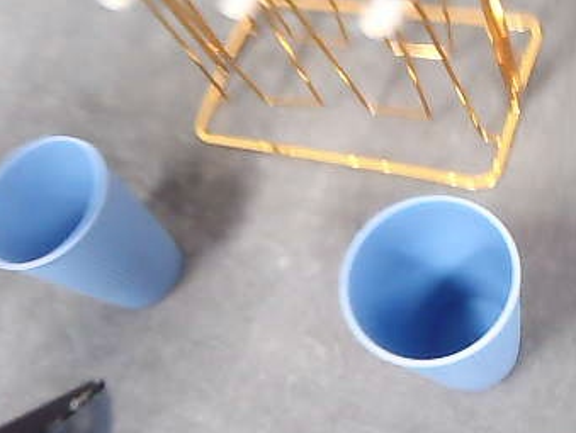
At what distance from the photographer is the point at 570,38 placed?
19.10 inches

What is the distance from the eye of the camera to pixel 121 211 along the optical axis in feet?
1.522

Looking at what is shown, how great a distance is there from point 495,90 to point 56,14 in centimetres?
39.3

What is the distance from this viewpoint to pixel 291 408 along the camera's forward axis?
0.454m

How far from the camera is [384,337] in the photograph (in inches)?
14.66

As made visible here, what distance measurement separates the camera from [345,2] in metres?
0.569

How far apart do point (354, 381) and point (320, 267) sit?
0.079 metres

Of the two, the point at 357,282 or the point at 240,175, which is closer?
the point at 357,282

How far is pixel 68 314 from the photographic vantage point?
1.795 ft

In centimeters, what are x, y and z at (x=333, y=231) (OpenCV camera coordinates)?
(3.0, 1.0, 49.5)

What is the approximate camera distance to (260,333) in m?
0.484

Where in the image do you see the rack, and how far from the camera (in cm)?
(333, 0), 57.2 cm

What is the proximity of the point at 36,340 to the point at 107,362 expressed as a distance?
62 millimetres

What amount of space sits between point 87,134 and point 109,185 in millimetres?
172

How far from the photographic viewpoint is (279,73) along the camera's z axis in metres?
0.570

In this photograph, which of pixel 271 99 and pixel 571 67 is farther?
pixel 271 99

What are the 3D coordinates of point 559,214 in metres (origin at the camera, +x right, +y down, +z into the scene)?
(0.160, -0.001, 0.438)
